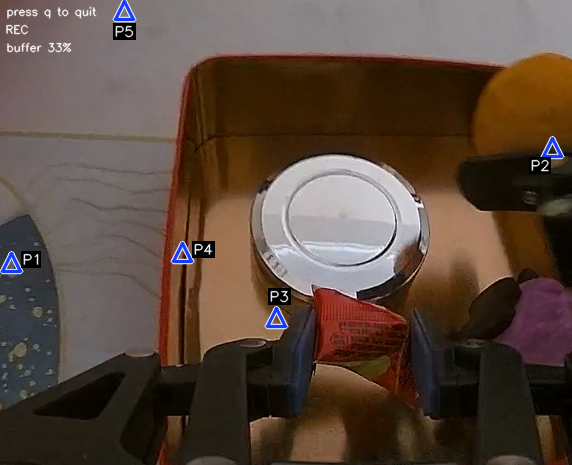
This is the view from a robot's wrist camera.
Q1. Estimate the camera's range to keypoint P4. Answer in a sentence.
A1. I'd estimate 20.3 centimetres.

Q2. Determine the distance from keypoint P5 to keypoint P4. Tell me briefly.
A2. 22.9 centimetres

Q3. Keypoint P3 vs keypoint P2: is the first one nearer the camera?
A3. nope

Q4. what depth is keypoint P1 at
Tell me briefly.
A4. 22.7 centimetres.

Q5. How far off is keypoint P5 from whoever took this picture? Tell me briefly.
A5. About 33.7 centimetres.

